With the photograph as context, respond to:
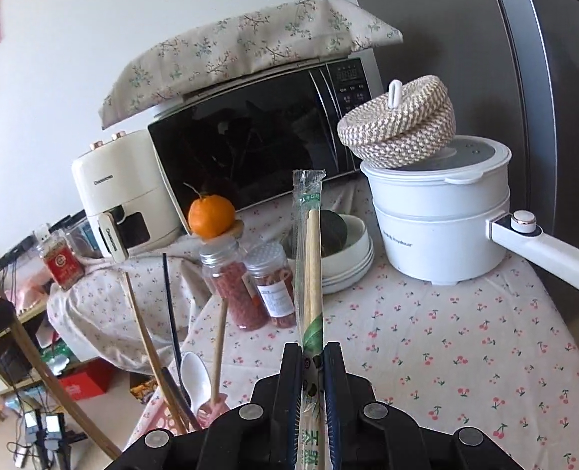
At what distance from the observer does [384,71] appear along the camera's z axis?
840mm

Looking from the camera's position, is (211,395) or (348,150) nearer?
(211,395)

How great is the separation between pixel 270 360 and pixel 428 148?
0.376 m

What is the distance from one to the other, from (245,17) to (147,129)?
0.326m

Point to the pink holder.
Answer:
[212, 410]

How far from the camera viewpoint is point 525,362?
0.269m

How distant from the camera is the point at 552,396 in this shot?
0.212 meters

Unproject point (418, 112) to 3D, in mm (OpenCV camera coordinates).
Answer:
(160, -161, 348)

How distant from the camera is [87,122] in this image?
825mm

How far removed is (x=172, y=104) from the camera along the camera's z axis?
1.853 feet

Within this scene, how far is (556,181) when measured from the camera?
0.382 m

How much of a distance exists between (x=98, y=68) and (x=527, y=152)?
3.893ft

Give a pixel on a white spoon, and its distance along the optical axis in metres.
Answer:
(195, 380), 0.232 metres

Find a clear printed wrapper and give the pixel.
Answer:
[310, 272]

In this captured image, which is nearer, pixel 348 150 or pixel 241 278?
pixel 241 278

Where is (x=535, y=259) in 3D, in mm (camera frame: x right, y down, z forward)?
(310, 21, 299)

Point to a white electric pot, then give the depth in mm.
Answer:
[442, 222], 387 mm

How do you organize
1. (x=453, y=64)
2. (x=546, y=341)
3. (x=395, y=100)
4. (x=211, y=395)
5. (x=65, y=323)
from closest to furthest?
(x=211, y=395), (x=546, y=341), (x=395, y=100), (x=453, y=64), (x=65, y=323)

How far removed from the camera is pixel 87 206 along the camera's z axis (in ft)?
2.192

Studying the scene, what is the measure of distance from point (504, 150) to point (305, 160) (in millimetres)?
408

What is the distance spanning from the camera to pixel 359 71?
59.6 cm
